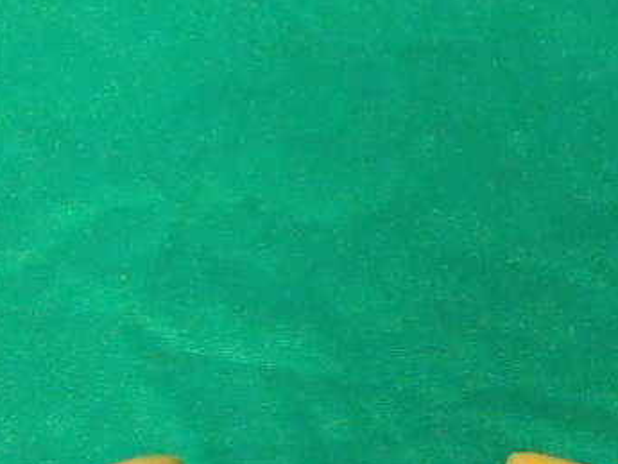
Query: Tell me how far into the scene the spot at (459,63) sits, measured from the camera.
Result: 13.6 centimetres
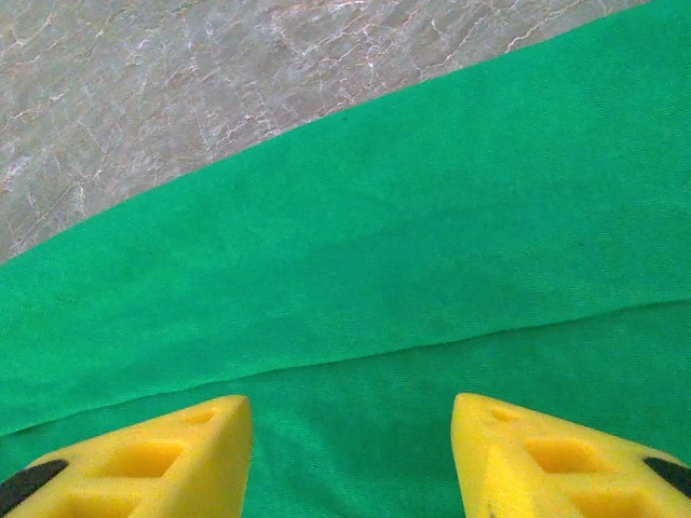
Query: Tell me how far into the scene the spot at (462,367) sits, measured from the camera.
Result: 12.3 centimetres
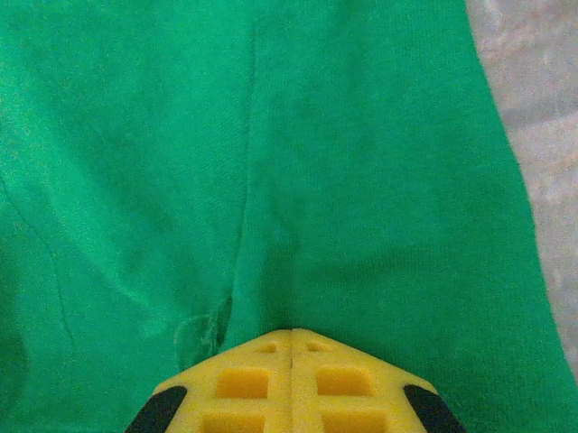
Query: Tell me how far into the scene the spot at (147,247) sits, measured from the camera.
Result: 10.9 centimetres
